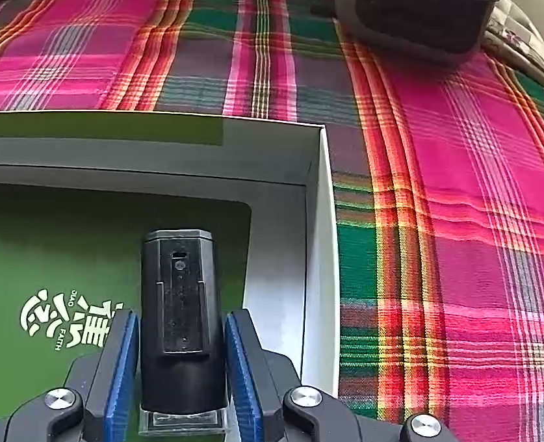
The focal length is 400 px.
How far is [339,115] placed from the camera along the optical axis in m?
0.216

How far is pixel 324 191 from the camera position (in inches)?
5.41

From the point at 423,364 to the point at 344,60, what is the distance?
0.643 ft

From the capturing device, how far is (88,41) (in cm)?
23.8

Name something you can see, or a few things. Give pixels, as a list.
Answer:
- box [320,203]

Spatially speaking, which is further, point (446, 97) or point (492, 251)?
point (446, 97)

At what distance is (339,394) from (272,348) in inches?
1.17

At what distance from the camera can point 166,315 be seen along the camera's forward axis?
0.110 meters

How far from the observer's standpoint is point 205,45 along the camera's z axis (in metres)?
0.243

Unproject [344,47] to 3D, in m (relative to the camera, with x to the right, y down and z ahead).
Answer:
(0.057, -0.121, 0.265)

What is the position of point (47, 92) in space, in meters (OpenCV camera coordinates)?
(-0.130, -0.079, 0.202)

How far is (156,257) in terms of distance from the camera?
12.3 cm

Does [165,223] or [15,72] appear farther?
[15,72]

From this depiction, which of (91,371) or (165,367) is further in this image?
(165,367)

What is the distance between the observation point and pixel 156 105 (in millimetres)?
202

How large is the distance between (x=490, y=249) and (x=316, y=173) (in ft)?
0.329

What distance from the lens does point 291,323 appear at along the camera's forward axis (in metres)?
0.140

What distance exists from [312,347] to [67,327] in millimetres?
86
